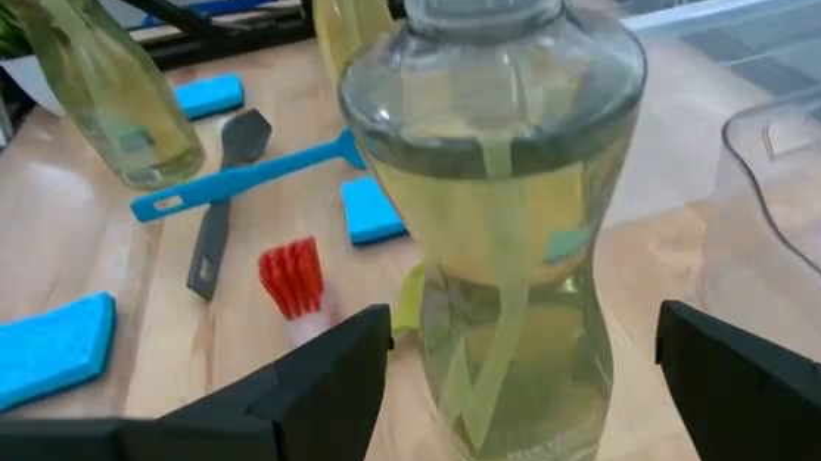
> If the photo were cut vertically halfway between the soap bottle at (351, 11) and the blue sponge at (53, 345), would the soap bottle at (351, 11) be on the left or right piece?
Right.
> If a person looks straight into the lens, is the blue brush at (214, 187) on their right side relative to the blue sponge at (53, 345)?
No.
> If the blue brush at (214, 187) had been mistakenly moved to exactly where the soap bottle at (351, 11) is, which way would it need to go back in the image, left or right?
Left.
